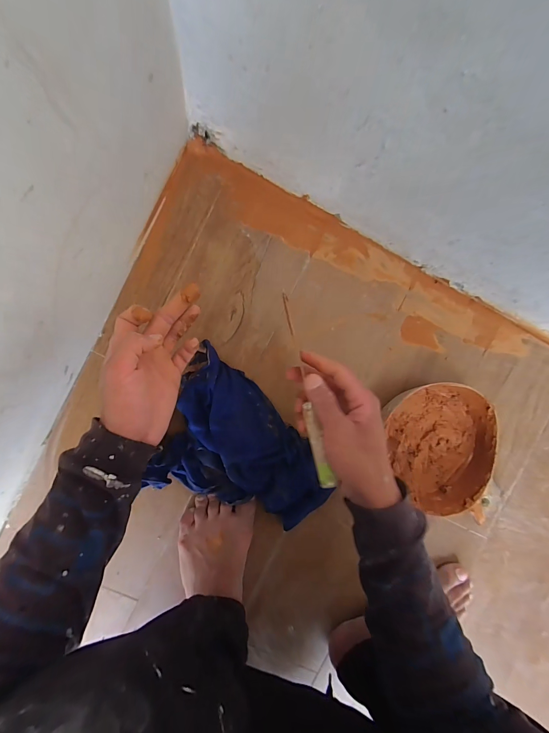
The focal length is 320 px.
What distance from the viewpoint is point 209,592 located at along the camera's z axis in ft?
1.316

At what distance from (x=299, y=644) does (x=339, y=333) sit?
47.8 centimetres

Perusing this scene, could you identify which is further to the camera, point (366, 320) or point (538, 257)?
point (366, 320)

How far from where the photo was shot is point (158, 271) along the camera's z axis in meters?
0.427

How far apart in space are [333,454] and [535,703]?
671 mm

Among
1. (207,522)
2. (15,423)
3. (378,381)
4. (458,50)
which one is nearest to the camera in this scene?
(458,50)

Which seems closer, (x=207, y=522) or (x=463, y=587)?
(x=207, y=522)

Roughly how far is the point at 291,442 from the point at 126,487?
0.694ft

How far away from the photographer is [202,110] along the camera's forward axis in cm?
36.6

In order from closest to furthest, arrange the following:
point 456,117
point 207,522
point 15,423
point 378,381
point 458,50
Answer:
point 458,50, point 456,117, point 15,423, point 207,522, point 378,381

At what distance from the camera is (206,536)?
1.390 ft

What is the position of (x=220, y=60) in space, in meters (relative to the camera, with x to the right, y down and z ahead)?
(-0.050, -0.280, 0.294)

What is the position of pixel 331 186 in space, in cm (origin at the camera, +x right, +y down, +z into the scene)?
(6.8, -21.5, 38.5)

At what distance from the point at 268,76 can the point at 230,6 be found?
5.1 cm

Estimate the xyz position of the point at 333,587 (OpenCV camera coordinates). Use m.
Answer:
(0.088, 0.333, 0.471)

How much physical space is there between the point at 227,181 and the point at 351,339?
0.904 ft

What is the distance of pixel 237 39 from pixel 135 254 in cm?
24.7

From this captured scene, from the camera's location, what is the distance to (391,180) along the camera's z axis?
0.339m

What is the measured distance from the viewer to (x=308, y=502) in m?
0.441

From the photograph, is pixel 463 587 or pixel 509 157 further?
pixel 463 587

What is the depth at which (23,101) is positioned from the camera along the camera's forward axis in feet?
0.609

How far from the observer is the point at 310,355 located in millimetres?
331

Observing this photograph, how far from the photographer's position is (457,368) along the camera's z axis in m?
0.483
